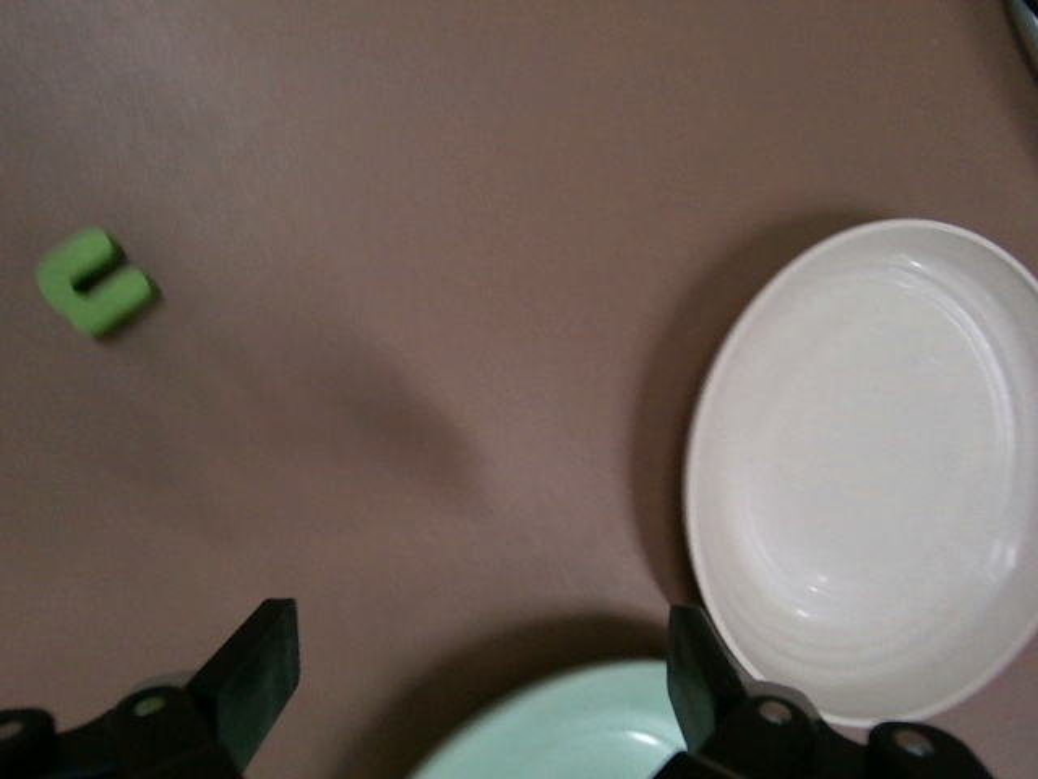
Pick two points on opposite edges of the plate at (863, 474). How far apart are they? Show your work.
Actual size ~ 19.4 cm
Opposite edges: (861, 228), (861, 724)
Apparent size = 724 - 228 = 496 px
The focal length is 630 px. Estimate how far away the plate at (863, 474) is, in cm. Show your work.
Distance from the camera = focal length * actual size / apparent size = 630 * 19.4 / 496 = 24.6 cm
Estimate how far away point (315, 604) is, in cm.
21.1
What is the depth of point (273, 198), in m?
0.197
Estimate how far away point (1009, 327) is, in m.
0.270
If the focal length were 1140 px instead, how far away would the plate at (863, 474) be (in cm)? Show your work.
Distance from the camera = focal length * actual size / apparent size = 1140 * 19.4 / 496 = 44.6 cm
